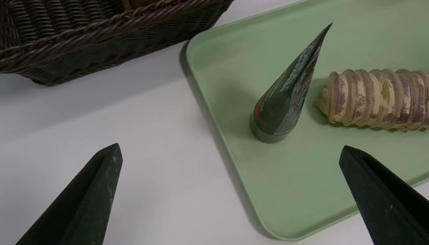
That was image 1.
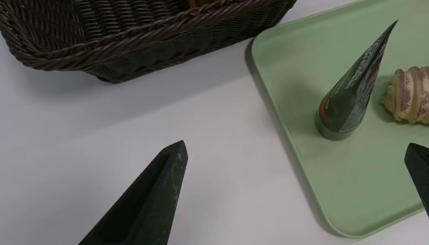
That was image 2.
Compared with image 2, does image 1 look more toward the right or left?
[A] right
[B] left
[A]
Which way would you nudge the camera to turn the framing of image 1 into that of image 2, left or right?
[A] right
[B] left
[B]
